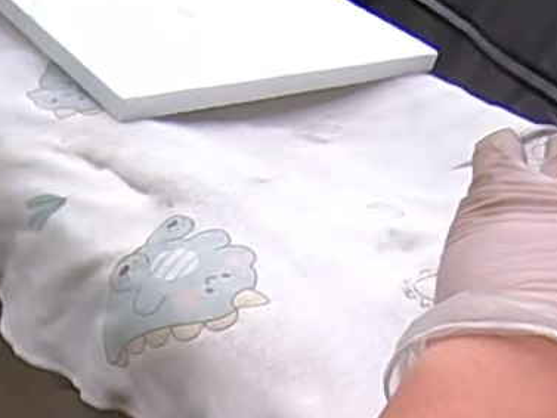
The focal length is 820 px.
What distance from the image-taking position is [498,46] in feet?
2.742

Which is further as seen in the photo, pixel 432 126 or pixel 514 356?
pixel 432 126

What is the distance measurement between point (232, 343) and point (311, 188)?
0.122 metres

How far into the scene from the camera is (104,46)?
48.1 cm

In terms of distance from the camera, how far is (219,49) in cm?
51.3

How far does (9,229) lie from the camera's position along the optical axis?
0.410 meters

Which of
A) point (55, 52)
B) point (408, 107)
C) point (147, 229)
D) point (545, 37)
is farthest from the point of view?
point (545, 37)

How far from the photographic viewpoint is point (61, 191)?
0.396 meters

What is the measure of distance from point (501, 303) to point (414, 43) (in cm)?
40.7

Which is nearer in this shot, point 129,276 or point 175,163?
point 129,276

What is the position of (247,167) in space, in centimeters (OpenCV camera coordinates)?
(-1.6, -2.1, 42.2)

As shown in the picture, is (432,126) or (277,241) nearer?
(277,241)

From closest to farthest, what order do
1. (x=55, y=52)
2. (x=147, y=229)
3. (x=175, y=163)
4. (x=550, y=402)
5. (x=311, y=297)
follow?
1. (x=550, y=402)
2. (x=311, y=297)
3. (x=147, y=229)
4. (x=175, y=163)
5. (x=55, y=52)

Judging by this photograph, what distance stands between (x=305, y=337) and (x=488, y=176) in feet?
0.305

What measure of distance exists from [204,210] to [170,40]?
17.2 centimetres

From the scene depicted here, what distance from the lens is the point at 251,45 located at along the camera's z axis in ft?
1.745

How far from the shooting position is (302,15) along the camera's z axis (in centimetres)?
58.8

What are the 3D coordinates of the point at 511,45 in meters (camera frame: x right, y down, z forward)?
(0.239, -0.168, 0.830)

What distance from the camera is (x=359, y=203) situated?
1.341 feet

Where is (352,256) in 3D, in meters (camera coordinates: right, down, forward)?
(0.032, 0.020, 0.356)

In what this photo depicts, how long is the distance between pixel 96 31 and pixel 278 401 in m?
0.289

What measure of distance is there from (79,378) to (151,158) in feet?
0.363

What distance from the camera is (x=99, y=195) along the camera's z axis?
1.285 ft
